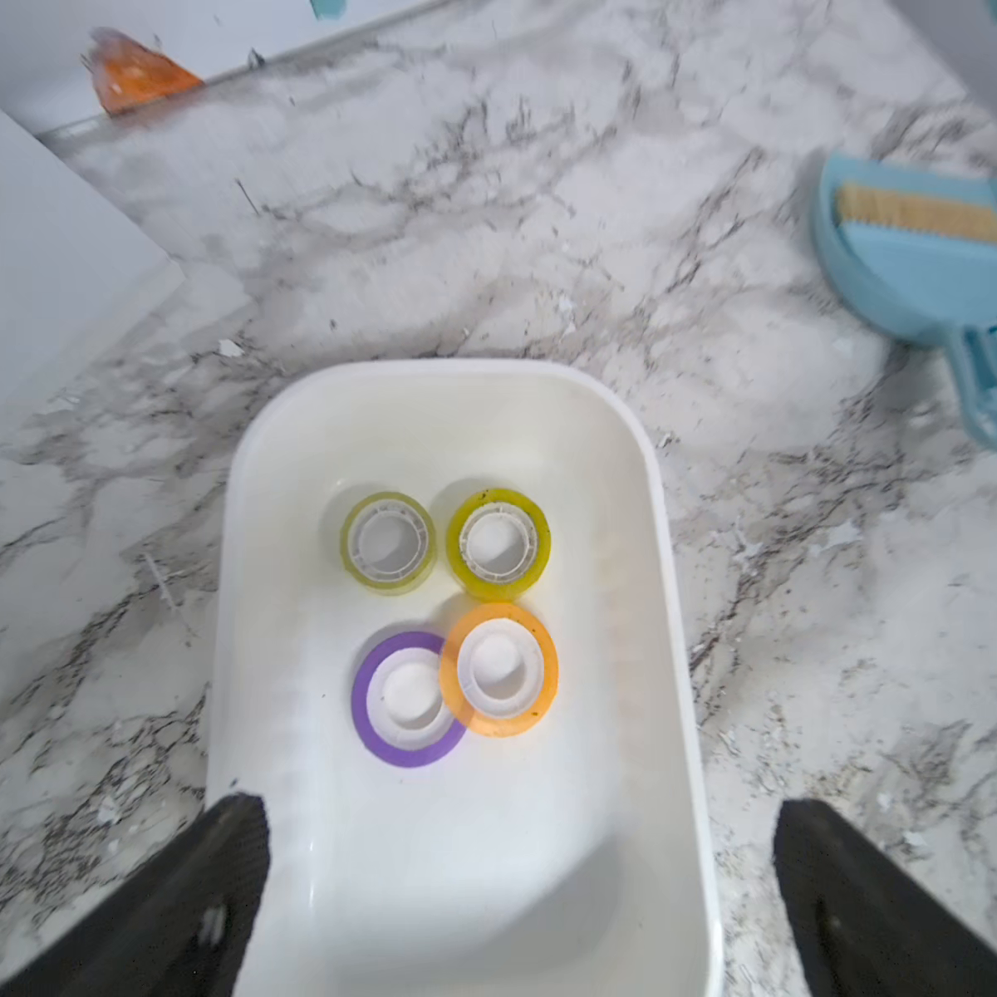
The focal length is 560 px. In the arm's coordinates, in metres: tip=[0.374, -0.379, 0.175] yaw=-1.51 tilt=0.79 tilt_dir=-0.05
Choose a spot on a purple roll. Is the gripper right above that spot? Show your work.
Purple roll: at (405, 699)
Going straight down, the gripper lands at: (478, 751)
Error right in the picture ≈ -0.032 m
Error up in the picture ≈ 0.020 m
Picture right, in the arm's axes = (cos(yaw), sin(yaw)) = (cos(-1.51), sin(-1.51)) = (0.061, -0.998)
Picture up, in the arm's axes = (-sin(yaw), cos(yaw)) = (0.998, 0.061)
Move = error right * picture right + error up * picture up = -0.032 * (0.061, -0.998) + 0.020 * (0.998, 0.061) = (0.018, 0.033) m
Target = tip + move = (0.374, -0.379) + (0.018, 0.033) = (0.392, -0.346) m
Length of the move = sqrt(0.018^2 + 0.033^2) = 0.038 m
Lined up (within 0.02 m)? 0.038 >= 0.02, so no
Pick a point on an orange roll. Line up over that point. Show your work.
Orange roll: at (499, 670)
Going straight down, the gripper lands at: (478, 751)
Error right in the picture ≈ 0.008 m
Error up in the picture ≈ 0.032 m
Picture right, in the arm's axes = (cos(yaw), sin(yaw)) = (cos(-1.51), sin(-1.51)) = (0.061, -0.998)
Picture up, in the arm's axes = (-sin(yaw), cos(yaw)) = (0.998, 0.061)
Move = error right * picture right + error up * picture up = 0.008 * (0.061, -0.998) + 0.032 * (0.998, 0.061) = (0.032, -0.006) m
Target = tip + move = (0.374, -0.379) + (0.032, -0.006) = (0.406, -0.385) m
Length of the move = sqrt(0.032^2 + (-0.006)^2) = 0.033 m
Already lined up (within 0.02 m)? 0.033 >= 0.02, so no
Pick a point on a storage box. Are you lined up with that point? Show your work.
Storage box: at (474, 872)
Going straight down, the gripper lands at: (478, 751)
Error right in the picture ≈ -0.001 m
Error up in the picture ≈ -0.043 m
Picture right, in the arm's axes = (cos(yaw), sin(yaw)) = (cos(-1.51), sin(-1.51)) = (0.061, -0.998)
Picture up, in the arm's axes = (-sin(yaw), cos(yaw)) = (0.998, 0.061)
Move = error right * picture right + error up * picture up = -0.001 * (0.061, -0.998) + (-0.043) * (0.998, 0.061) = (-0.043, -0.002) m
Target = tip + move = (0.374, -0.379) + (-0.043, -0.002) = (0.331, -0.381) m
Length of the move = sqrt((-0.043)^2 + (-0.002)^2) = 0.043 m
Lined up (within 0.02 m)? 0.043 >= 0.02, so no
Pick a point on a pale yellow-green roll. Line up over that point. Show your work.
Pale yellow-green roll: at (389, 541)
Going straight down, the gripper lands at: (478, 751)
Error right in the picture ≈ -0.042 m
Error up in the picture ≈ 0.083 m
Picture right, in the arm's axes = (cos(yaw), sin(yaw)) = (cos(-1.51), sin(-1.51)) = (0.061, -0.998)
Picture up, in the arm's axes = (-sin(yaw), cos(yaw)) = (0.998, 0.061)
Move = error right * picture right + error up * picture up = -0.042 * (0.061, -0.998) + 0.083 * (0.998, 0.061) = (0.080, 0.047) m
Target = tip + move = (0.374, -0.379) + (0.080, 0.047) = (0.454, -0.332) m
Length of the move = sqrt(0.080^2 + 0.047^2) = 0.093 m
Already lined up (within 0.02 m)? 0.093 >= 0.02, so no
